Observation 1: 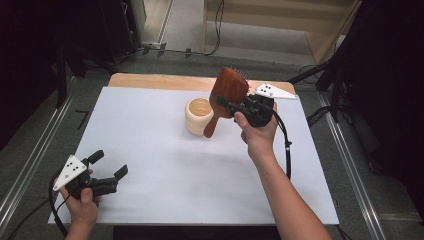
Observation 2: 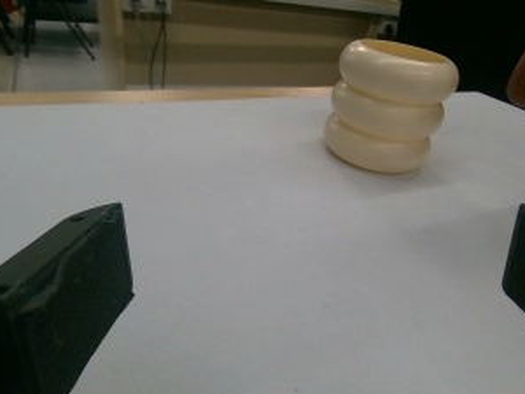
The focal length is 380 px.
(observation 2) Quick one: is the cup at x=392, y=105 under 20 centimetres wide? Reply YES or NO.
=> YES
